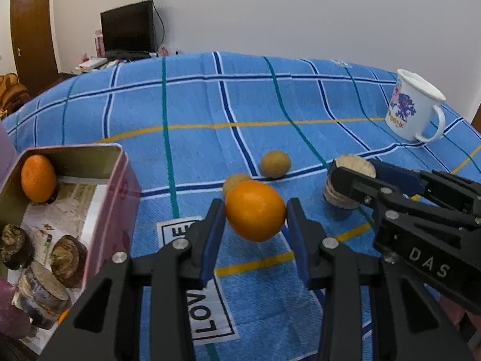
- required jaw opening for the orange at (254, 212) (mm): 34
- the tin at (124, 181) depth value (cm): 13
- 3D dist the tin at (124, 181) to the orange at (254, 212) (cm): 10
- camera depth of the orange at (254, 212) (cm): 11
